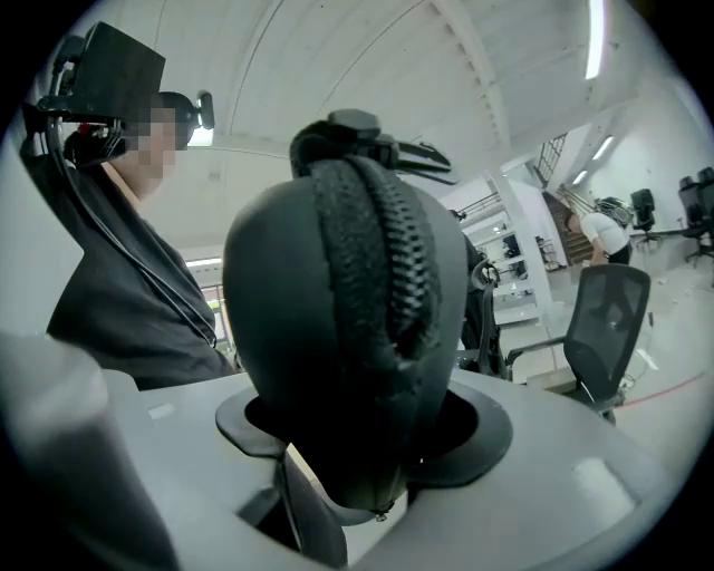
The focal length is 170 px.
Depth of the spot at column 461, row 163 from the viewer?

Approximately 7.9 ft.

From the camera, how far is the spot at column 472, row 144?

Approximately 6.3 ft.

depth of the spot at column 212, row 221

Approximately 6.7 ft.

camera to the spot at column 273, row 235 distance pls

Approximately 0.2 ft.

